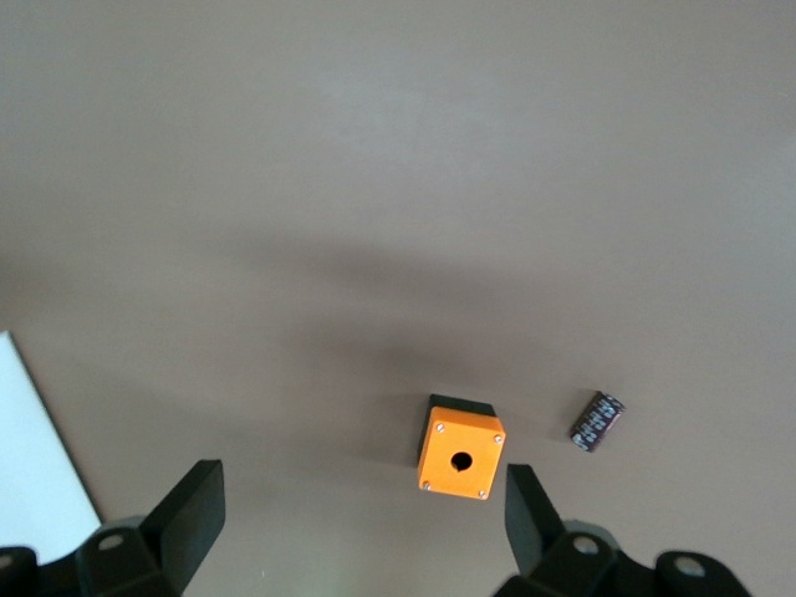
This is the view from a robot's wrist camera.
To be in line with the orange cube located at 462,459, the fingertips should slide 7.6 centimetres to the right.
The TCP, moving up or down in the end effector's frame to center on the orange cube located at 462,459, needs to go 14.0 centimetres down.
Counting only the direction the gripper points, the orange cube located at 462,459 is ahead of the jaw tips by 31.2 centimetres.
